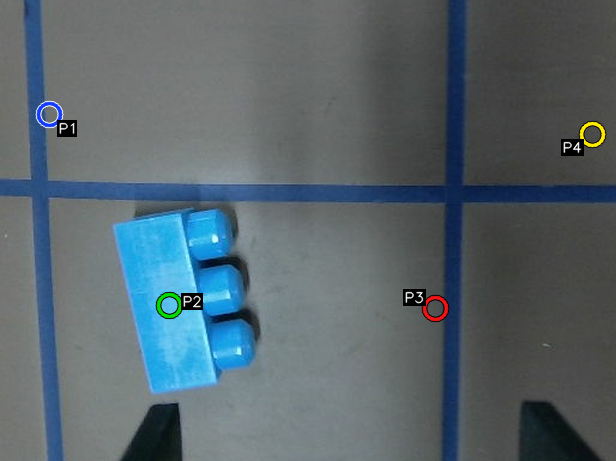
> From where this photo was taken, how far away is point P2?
11.6 in
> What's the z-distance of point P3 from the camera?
12.8 in
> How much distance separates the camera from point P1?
12.5 in
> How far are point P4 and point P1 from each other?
12.1 in
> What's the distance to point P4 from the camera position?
12.1 in
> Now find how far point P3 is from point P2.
5.9 in
